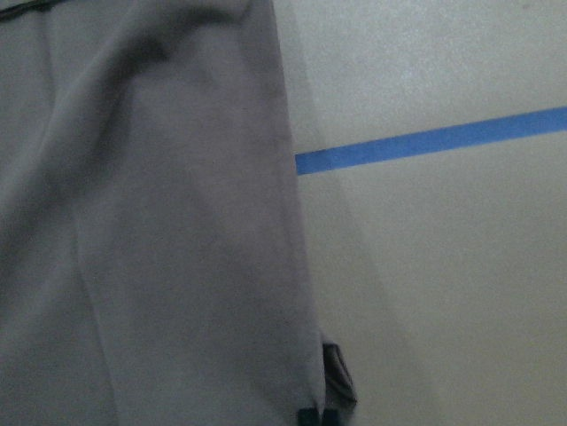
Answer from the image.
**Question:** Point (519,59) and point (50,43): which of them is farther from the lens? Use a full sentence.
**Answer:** Looking at point (519,59) and point (50,43), the one further back is point (50,43).

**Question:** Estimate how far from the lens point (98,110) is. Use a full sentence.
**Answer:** The camera sees point (98,110) at a depth of 20.3 cm.

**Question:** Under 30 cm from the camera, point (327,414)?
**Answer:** Yes

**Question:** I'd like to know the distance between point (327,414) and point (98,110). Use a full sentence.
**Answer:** A straight line from point (327,414) to point (98,110) would be 17.5 cm long.

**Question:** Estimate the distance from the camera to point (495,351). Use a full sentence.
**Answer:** Judging by eye, point (495,351) is 16.7 cm from the camera.

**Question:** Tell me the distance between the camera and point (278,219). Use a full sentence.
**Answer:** Point (278,219) appears at a camera distance of 18.3 cm.

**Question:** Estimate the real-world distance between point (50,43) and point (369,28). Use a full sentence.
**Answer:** The distance of point (50,43) from point (369,28) is about 16.8 cm.

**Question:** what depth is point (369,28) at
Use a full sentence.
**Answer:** Relative to the camera, point (369,28) sits at a depth of 19.2 cm.

